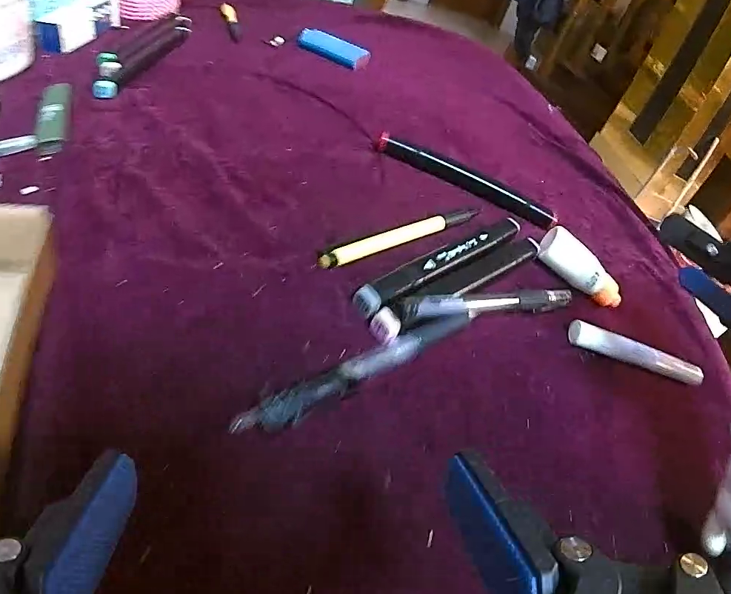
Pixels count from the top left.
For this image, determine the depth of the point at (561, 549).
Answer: It's 74mm away.
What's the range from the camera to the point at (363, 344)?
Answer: Roughly 209mm.
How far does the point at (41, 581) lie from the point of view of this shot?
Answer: Looks like 51mm.
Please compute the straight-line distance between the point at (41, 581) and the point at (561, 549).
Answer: They're about 96mm apart.
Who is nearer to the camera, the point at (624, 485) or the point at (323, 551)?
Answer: Closer: the point at (323, 551)
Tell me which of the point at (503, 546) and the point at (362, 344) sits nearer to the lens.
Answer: Should be the point at (503, 546).
